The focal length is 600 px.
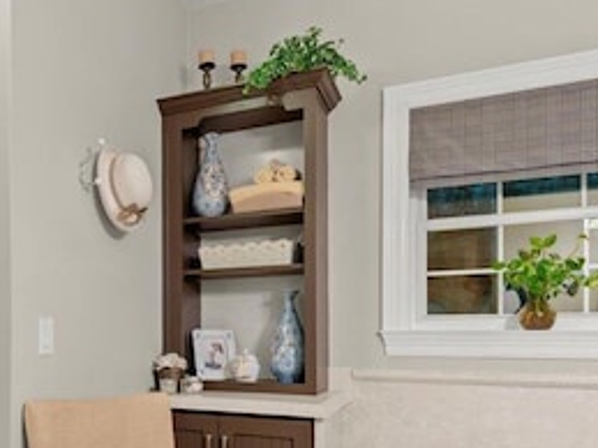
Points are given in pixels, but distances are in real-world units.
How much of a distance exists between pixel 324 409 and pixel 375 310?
650mm

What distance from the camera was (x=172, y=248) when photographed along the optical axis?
2582 mm

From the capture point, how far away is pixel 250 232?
2.82 metres

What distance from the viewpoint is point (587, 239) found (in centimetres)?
268

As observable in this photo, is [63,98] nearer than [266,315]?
Yes

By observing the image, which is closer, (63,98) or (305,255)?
(63,98)

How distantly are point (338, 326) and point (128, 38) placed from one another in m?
1.48

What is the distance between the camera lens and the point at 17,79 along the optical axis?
1697 millimetres

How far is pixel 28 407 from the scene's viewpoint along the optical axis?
61.3 inches

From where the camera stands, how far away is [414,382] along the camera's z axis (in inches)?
102

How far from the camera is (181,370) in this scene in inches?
94.2

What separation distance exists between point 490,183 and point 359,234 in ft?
1.74

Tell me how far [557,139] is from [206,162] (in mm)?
1305

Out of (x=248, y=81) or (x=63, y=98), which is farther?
(x=248, y=81)

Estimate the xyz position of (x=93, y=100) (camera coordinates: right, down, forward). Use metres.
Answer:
(-0.75, -0.45, 2.13)

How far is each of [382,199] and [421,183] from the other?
0.52 feet

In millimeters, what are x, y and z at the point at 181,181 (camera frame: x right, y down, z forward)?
(-526, -184, 2625)

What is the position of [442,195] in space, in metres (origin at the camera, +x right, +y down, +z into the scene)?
(0.54, -0.09, 2.82)

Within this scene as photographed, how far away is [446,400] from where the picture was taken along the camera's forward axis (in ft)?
8.39

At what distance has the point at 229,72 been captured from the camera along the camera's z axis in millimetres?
2993

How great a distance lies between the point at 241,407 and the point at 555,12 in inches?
74.1
